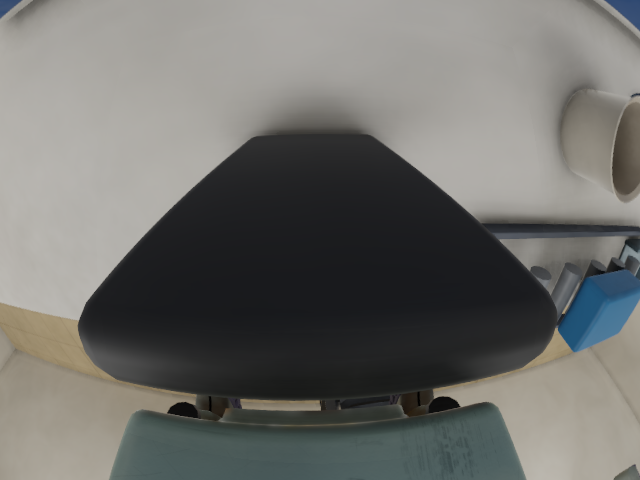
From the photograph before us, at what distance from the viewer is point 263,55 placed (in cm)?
17.8

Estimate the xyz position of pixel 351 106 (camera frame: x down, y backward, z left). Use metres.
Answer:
(-0.102, -0.200, -0.024)

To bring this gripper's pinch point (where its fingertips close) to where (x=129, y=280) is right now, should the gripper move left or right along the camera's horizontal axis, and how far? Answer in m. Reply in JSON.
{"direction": "left", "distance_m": 0.033}

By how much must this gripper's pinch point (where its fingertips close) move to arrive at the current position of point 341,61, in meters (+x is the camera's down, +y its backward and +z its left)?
(-0.140, -0.043, -0.020)

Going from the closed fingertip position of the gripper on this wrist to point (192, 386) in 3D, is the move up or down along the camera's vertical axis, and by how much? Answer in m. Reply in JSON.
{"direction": "down", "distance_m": 0.017}

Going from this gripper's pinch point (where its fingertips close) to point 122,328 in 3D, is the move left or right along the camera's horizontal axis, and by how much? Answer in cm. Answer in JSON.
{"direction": "left", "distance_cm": 2.9}

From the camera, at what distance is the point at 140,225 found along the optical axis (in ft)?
0.793

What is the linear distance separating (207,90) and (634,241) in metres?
0.634

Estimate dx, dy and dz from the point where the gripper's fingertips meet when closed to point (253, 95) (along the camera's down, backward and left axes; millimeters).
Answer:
(-117, -53, 47)

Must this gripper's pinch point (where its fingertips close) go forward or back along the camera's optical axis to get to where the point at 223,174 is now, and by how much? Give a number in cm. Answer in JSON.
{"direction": "back", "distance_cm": 3.1}

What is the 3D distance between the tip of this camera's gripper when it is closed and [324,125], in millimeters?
117

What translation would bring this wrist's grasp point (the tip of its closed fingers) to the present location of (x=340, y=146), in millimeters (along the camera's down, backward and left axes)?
(-61, -17, -16)

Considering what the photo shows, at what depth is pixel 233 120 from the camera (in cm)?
20.2

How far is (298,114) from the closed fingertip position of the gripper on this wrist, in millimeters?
121

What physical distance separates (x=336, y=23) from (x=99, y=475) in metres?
2.373

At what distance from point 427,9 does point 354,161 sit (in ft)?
0.537

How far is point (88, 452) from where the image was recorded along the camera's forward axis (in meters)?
1.097

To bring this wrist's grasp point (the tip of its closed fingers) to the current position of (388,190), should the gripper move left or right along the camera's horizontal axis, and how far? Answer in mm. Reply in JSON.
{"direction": "right", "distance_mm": 26}

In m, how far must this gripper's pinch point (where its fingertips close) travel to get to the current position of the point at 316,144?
0.068

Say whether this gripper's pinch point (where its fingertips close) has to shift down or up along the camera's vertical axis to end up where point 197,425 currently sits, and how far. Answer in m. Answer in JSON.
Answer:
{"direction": "down", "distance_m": 0.027}
